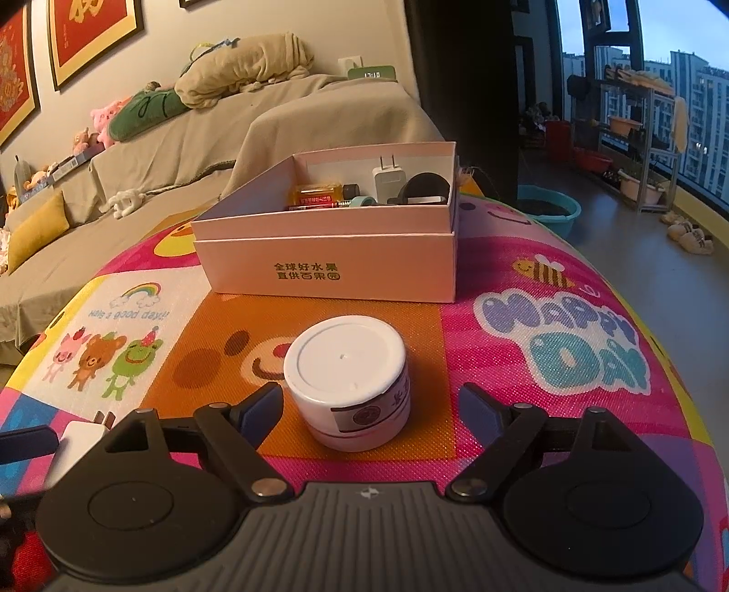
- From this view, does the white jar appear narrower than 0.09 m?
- yes
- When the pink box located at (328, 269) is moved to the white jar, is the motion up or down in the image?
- down
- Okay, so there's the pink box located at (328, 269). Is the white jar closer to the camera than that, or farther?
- closer
